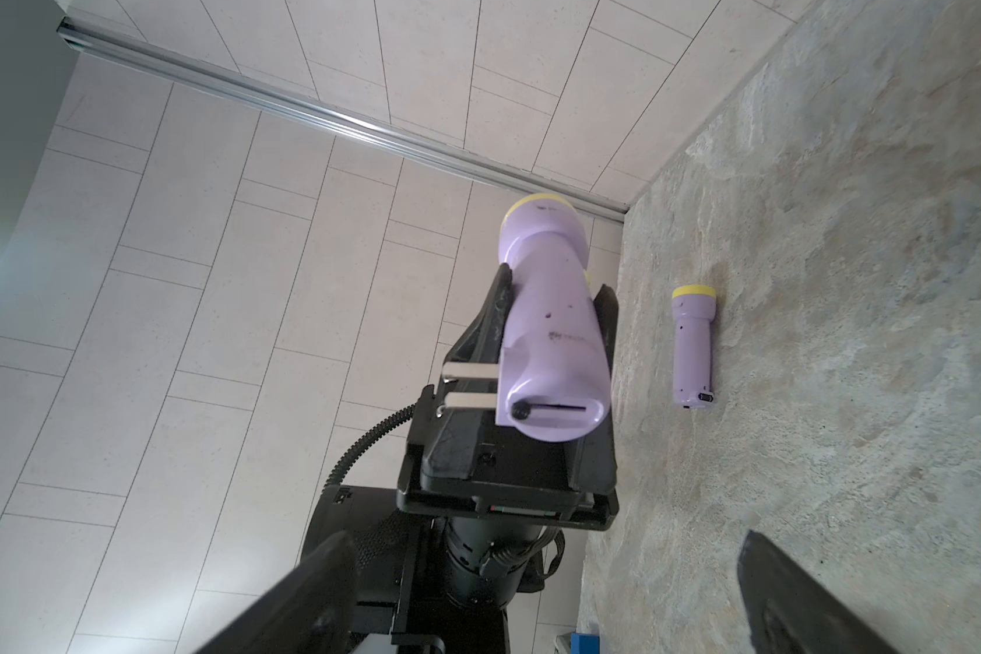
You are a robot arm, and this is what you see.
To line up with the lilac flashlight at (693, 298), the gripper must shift right.
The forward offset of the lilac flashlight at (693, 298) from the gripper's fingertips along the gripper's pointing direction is 33.4cm.
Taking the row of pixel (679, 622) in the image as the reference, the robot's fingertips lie above it.
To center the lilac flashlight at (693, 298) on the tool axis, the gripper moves 16.2cm right and 7.8cm down.
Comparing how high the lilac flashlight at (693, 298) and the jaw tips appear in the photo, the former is higher.
